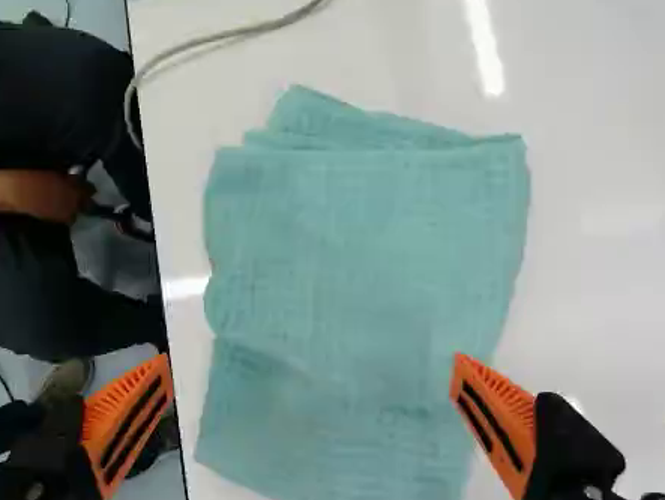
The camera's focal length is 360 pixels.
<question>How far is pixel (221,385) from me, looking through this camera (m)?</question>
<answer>Roughly 0.209 m from the viewpoint.</answer>
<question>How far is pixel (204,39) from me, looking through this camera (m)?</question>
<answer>Roughly 0.260 m from the viewpoint.</answer>
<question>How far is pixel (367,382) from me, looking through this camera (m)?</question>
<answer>Roughly 0.199 m from the viewpoint.</answer>
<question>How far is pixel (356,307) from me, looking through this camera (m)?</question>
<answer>Roughly 0.207 m from the viewpoint.</answer>
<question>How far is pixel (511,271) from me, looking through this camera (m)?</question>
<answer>Roughly 0.210 m from the viewpoint.</answer>
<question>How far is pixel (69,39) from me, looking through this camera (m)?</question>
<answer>Roughly 0.455 m from the viewpoint.</answer>
